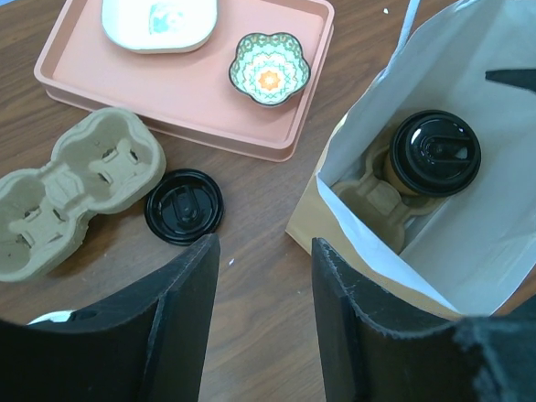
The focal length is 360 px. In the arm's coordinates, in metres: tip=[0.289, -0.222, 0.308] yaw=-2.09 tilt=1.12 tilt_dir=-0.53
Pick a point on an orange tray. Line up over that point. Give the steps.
Orange tray: pixel (181, 94)
Going straight down, the gripper lands at: (266, 271)
Offset right in the image ≈ -0.113 m
Offset up in the image ≈ 0.220 m
Image right, in the arm's axes = (cos(yaw), sin(yaw)) = (cos(-2.09), sin(-2.09)) = (-0.496, -0.868)
Image up, in the arm's axes = (-sin(yaw), cos(yaw)) = (0.868, -0.496)
Move = offset right × image right + offset up × image up = -0.113 × (-0.496, -0.868) + 0.220 × (0.868, -0.496) = (0.247, -0.011) m
Goal = tip + move = (0.289, -0.222) + (0.247, -0.011) = (0.536, -0.233) m
Length of the move = √(0.247² + (-0.011)²) = 0.247 m
Lined up already (within 0.02 m)? 0.247 ≥ 0.02, so no
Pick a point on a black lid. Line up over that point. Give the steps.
Black lid: pixel (183, 210)
Going straight down, the gripper lands at: (266, 271)
Offset right in the image ≈ -0.099 m
Offset up in the image ≈ 0.069 m
Image right, in the arm's axes = (cos(yaw), sin(yaw)) = (cos(-2.09), sin(-2.09)) = (-0.496, -0.868)
Image up, in the arm's axes = (-sin(yaw), cos(yaw)) = (0.868, -0.496)
Move = offset right × image right + offset up × image up = -0.099 × (-0.496, -0.868) + 0.069 × (0.868, -0.496) = (0.109, 0.052) m
Goal = tip + move = (0.289, -0.222) + (0.109, 0.052) = (0.398, -0.170) m
Length of the move = √(0.109² + 0.052²) = 0.121 m
Lined up already (within 0.02 m)? 0.121 ≥ 0.02, so no
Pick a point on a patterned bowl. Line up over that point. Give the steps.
Patterned bowl: pixel (269, 70)
Going straight down, the gripper lands at: (266, 271)
Offset right in the image ≈ 0.000 m
Offset up in the image ≈ 0.254 m
Image right, in the arm's axes = (cos(yaw), sin(yaw)) = (cos(-2.09), sin(-2.09)) = (-0.496, -0.868)
Image up, in the arm's axes = (-sin(yaw), cos(yaw)) = (0.868, -0.496)
Move = offset right × image right + offset up × image up = 0.000 × (-0.496, -0.868) + 0.254 × (0.868, -0.496) = (0.220, -0.126) m
Goal = tip + move = (0.289, -0.222) + (0.220, -0.126) = (0.509, -0.348) m
Length of the move = √(0.220² + (-0.126)²) = 0.254 m
Lined up already (within 0.02 m)? 0.254 ≥ 0.02, so no
